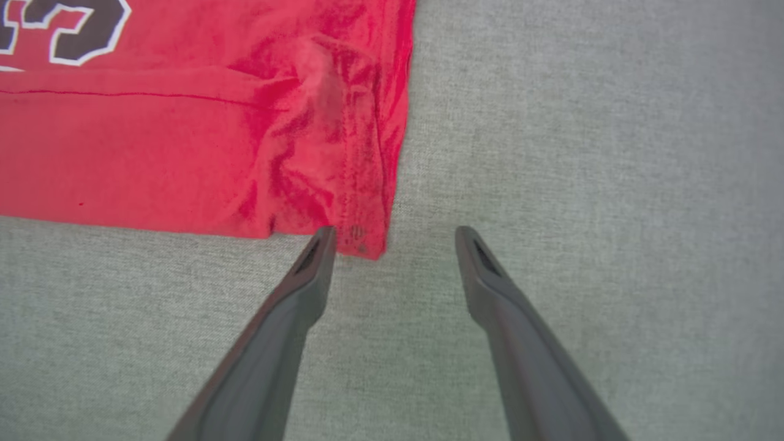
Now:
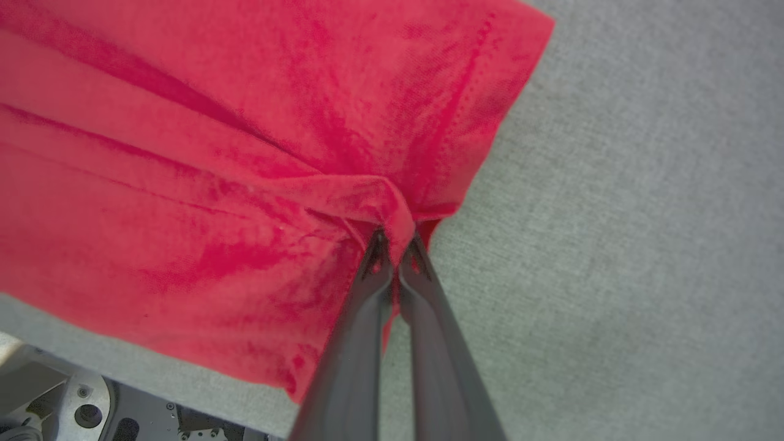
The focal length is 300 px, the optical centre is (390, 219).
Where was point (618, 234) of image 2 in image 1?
[598, 304]
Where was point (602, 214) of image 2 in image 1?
[578, 294]
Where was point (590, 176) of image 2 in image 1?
[557, 270]
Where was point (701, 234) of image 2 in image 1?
[669, 279]
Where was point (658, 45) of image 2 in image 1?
[574, 153]
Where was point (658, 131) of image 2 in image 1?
[599, 216]
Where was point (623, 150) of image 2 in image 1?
[575, 241]
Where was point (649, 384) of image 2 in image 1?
[677, 414]
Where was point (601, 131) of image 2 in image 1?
[553, 234]
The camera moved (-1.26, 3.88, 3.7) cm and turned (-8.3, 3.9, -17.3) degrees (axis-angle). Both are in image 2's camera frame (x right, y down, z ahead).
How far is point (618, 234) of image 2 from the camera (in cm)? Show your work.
Same point in image 1: (598, 304)
Lens distortion: small
Corrected for the turn = (598, 304) rotated by (8.3, -3.9, 17.3) degrees = (536, 307)
Shift in x = 536 - 618 = -82 px
Pixels from centre = 536 - 390 = 146 px
Depth = (focal length · move right - pixels from centre · move ahead) / shift = (300 · (-1.26) - 146 · 3.7) / (-82) = (-378 - 540.2) / (-82) = -918.2 / (-82) = 11.2 cm
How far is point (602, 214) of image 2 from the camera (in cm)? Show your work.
Same point in image 1: (578, 294)
Lens distortion: small
Corrected for the turn = (578, 294) rotated by (8.3, -3.9, 17.3) degrees = (523, 293)
Shift in x = 523 - 602 = -79 px
Pixels from centre = 523 - 390 = 133 px
Depth = (focal length · move right - pixels from centre · move ahead) / shift = (300 · (-1.26) - 133 · 3.7) / (-79) = (-378 - 492.1) / (-79) = -870.1 / (-79) = 11.0 cm
